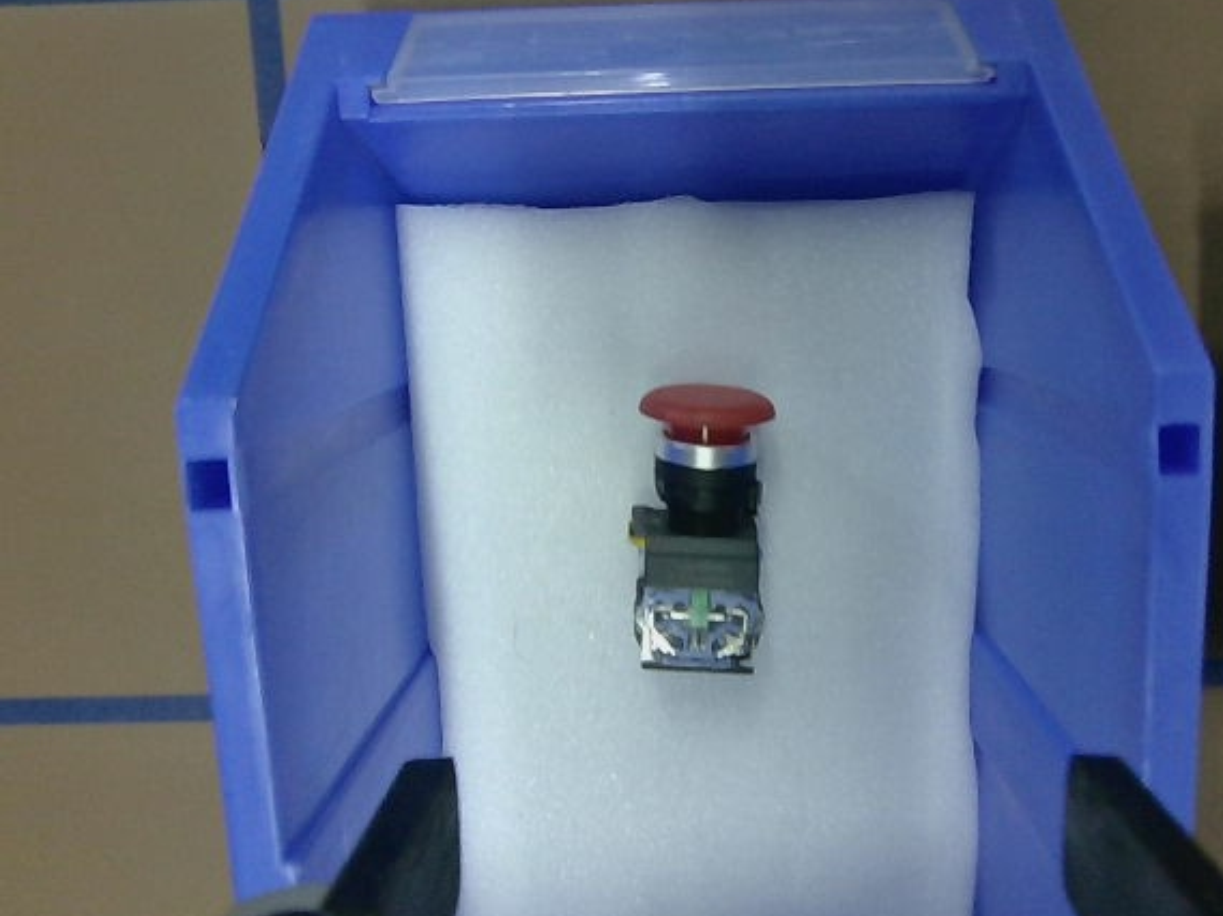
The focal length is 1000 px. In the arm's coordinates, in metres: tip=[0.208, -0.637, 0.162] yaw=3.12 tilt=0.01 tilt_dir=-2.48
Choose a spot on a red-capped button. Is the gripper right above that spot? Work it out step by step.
Red-capped button: at (703, 523)
Where the gripper would land: (737, 580)
Error right in the image ~ -0.008 m
Error up in the image ~ 0.016 m
Image right, in the arm's axes = (cos(yaw), sin(yaw)) = (cos(3.12), sin(3.12)) = (-1.000, 0.022)
Image up, in the arm's axes = (-sin(yaw), cos(yaw)) = (-0.022, -1.000)
Move = error right * image right + error up * image up = -0.008 * (-1.000, 0.022) + 0.016 * (-0.022, -1.000) = (0.008, -0.016) m
Target = tip + move = (0.208, -0.637) + (0.008, -0.016) = (0.216, -0.653) m
Length of the move = sqrt(0.008**2 + (-0.016)**2) = 0.018 m
Lined up (within 0.02 m)? 0.018 < 0.02, so yes
